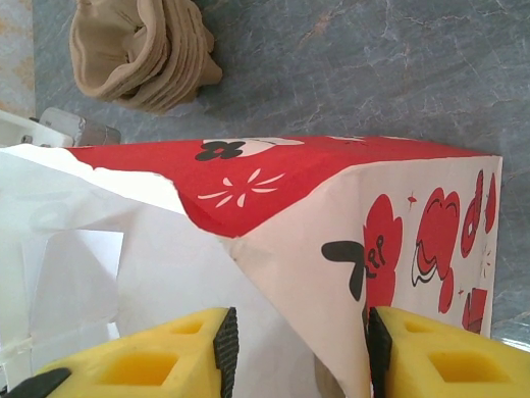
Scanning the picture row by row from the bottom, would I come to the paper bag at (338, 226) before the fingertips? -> No.
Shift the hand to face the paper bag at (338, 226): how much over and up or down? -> 8 millimetres to the right, 22 millimetres up.
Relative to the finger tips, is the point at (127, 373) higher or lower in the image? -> Lower.
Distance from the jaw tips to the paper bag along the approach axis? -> About 8 millimetres.
